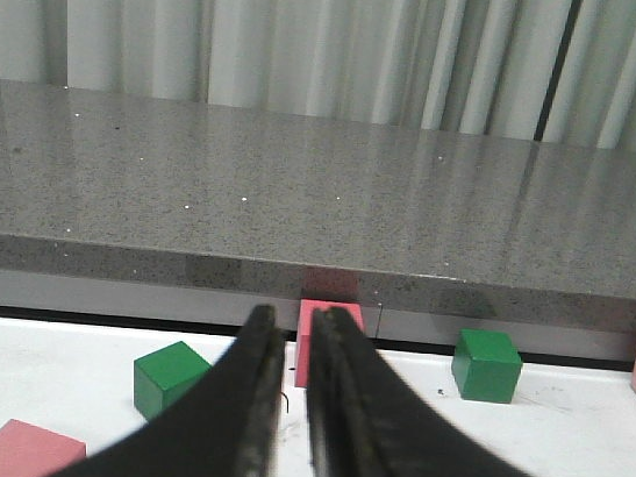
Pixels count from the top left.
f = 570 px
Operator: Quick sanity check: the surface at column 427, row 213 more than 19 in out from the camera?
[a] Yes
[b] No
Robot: a
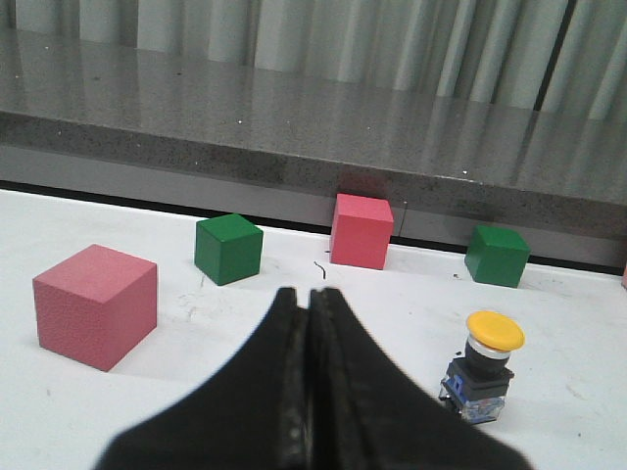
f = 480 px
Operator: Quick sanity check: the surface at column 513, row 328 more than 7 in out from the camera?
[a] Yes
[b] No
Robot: a
